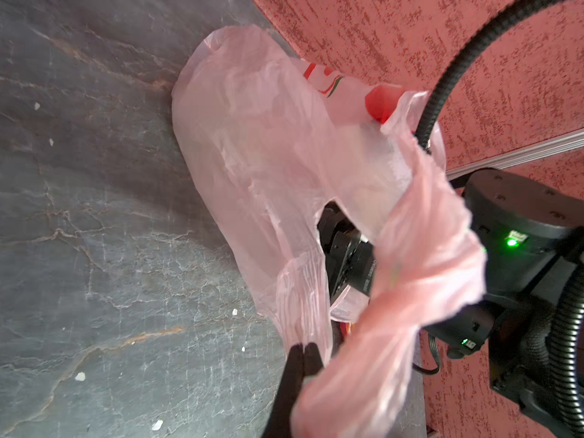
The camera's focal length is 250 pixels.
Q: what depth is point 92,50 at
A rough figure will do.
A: approx. 26 centimetres
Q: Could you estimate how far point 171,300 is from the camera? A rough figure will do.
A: approx. 26 centimetres
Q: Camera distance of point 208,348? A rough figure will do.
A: approx. 28 centimetres
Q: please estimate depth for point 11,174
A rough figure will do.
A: approx. 20 centimetres
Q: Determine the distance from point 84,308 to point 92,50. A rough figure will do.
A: approx. 23 centimetres
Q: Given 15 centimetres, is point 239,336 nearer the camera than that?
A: no
